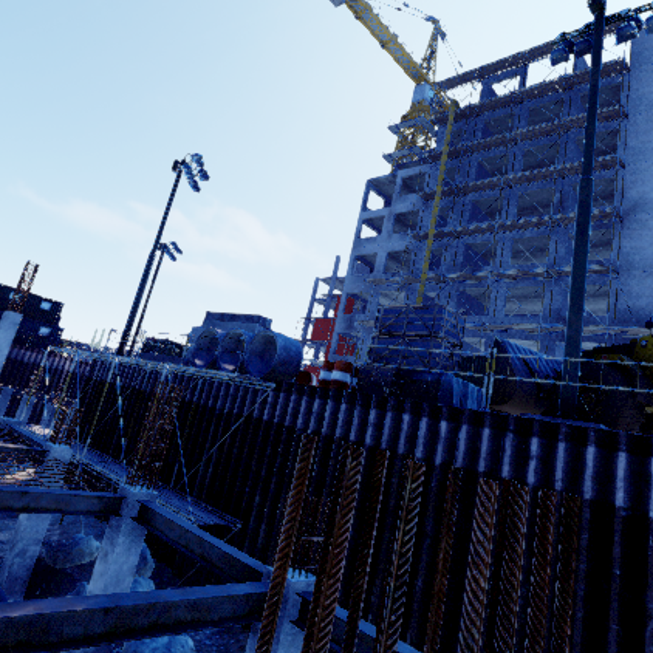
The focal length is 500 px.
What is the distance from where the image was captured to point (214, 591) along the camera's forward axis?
668 centimetres

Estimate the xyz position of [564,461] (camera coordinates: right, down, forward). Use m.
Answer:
(4.43, 2.48, 9.51)

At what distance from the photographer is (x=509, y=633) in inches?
36.5

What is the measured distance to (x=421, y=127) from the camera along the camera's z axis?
6436 centimetres

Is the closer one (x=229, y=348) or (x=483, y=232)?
(x=229, y=348)

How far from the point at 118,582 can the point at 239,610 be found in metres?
4.99

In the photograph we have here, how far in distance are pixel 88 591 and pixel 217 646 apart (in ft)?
12.7

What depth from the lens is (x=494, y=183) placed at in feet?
129

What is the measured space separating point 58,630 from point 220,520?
30.4ft

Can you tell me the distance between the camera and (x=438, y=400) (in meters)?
12.7

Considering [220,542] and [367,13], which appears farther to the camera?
[367,13]

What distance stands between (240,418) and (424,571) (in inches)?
301

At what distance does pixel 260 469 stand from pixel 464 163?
120 feet

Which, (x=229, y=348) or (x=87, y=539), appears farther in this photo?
(x=229, y=348)

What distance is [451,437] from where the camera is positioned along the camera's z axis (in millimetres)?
11229

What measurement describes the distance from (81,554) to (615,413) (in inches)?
589

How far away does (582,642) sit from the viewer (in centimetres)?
864

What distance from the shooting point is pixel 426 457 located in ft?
37.7

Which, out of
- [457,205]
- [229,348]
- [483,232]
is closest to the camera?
[229,348]

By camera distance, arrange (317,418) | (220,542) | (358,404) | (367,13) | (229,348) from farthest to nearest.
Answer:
1. (367,13)
2. (229,348)
3. (317,418)
4. (358,404)
5. (220,542)

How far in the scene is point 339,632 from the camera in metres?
6.91

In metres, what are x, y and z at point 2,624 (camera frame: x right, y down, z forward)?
(-3.10, 2.82, 4.97)

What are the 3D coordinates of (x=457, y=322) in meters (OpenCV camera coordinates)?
(3.59, -0.15, 13.64)
